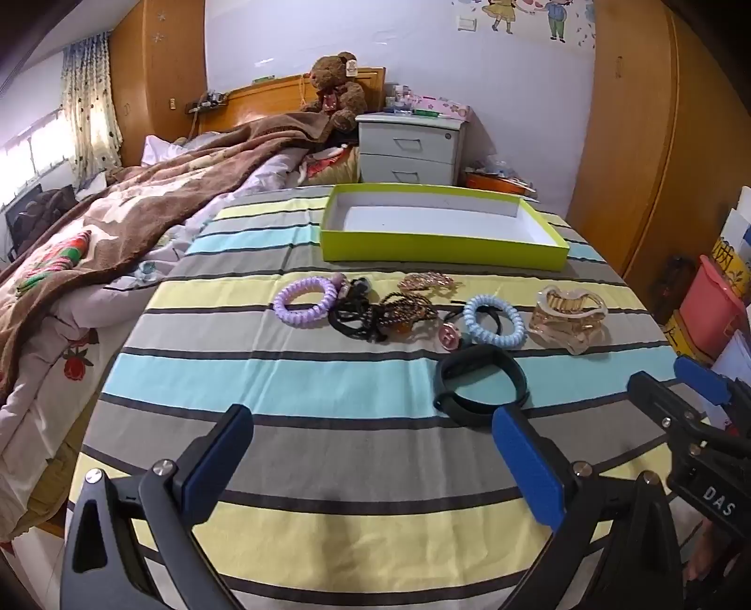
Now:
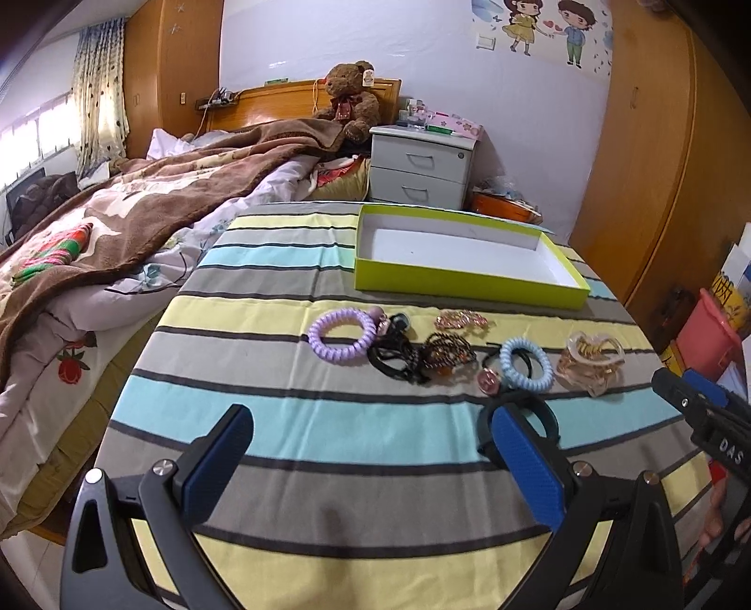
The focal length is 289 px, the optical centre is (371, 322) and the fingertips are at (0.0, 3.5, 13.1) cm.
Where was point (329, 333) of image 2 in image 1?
[294, 300]
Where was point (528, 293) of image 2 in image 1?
[502, 254]
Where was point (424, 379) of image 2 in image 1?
[382, 337]
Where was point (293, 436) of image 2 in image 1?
[252, 392]
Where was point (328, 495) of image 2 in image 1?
[277, 448]
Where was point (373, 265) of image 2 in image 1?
[338, 235]
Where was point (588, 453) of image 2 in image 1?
[567, 413]
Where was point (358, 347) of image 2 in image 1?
[317, 310]
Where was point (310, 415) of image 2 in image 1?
[269, 374]
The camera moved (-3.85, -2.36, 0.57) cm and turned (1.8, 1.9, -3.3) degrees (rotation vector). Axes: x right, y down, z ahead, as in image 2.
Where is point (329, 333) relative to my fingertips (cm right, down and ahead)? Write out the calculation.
Same point in image 1: (294, 300)
Lens distortion: small
With the camera's turn undone = (294, 300) rotated by (-1.8, -1.9, 3.3) degrees = (285, 304)
Parallax in x = 285 - 329 = -44 px
Pixels from centre = 285 - 371 = -86 px
Depth = (focal length * move right - pixels from centre * move ahead) / parallax = (289 * (-3.85) - (-86) * 0.57) / (-44) = (-1112.65 - (-49.02)) / (-44) = -1063.63 / (-44) = 24.2 cm
Right of the camera = (x - centre x) * depth / focal length = (329 - 371) * 24.2 / 289 = -3.5 cm
Down from the camera = (y - centre y) * depth / focal length = (333 - 322) * 24.2 / 289 = 0.9 cm
Offset = (right, down, depth) - fingertips = (-3.5, 0.9, 24.2) - (0.0, 3.5, 13.1) = (-3.5, -2.6, 11.1) cm
Between the fingers? no
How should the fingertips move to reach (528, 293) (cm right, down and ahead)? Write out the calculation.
Same point in image 1: (502, 254)
Lens distortion: too large to triangulate
Estimated depth ≈ 27.6 cm
Right of the camera ≈ 16.8 cm
Down from the camera ≈ -3.1 cm
Offset = (right, down, depth) - fingertips = (16.8, -3.1, 27.6) - (0.0, 3.5, 13.1) = (16.8, -6.6, 14.5) cm
Between the fingers? no
